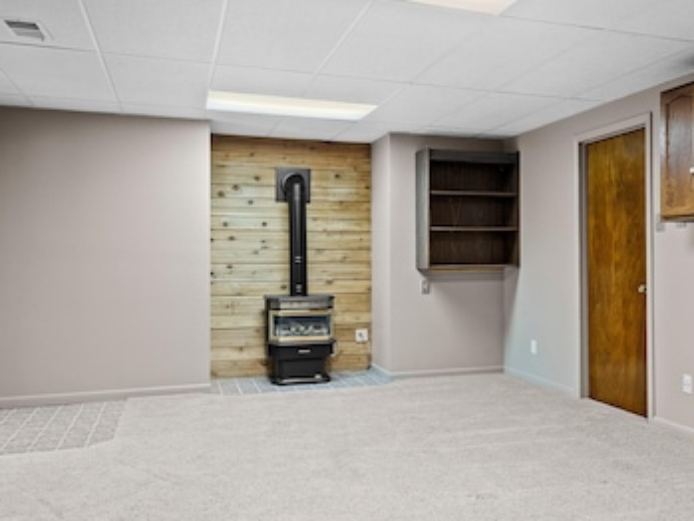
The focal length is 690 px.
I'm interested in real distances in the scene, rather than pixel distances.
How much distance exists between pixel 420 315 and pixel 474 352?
2.26 feet

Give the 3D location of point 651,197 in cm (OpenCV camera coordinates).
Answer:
(216, -44, 471)

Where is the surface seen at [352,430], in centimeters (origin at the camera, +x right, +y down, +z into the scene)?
(5, 115, 464)

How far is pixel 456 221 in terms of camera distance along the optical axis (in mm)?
6789

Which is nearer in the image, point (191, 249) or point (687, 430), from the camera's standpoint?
point (687, 430)

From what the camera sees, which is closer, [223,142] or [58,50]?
[58,50]

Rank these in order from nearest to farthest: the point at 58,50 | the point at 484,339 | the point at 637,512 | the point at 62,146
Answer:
the point at 637,512, the point at 58,50, the point at 62,146, the point at 484,339

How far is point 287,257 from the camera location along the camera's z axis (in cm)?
691

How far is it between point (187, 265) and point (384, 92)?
2326 mm

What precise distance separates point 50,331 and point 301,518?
3.50 metres

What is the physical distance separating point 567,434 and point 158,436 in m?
2.70

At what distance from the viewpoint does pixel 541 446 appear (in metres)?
4.15

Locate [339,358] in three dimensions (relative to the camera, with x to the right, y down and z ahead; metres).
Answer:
(-0.07, 1.01, 7.06)

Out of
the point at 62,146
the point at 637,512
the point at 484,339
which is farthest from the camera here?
the point at 484,339

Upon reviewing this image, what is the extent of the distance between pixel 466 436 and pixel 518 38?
8.10ft

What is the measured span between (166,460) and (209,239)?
8.62 feet

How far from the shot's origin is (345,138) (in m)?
6.89

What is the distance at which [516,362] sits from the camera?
21.6 feet

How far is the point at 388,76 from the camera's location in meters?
4.57

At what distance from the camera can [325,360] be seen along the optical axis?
6606 millimetres

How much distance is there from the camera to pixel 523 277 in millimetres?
6456

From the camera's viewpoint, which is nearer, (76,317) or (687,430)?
(687,430)

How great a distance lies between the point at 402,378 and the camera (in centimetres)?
655
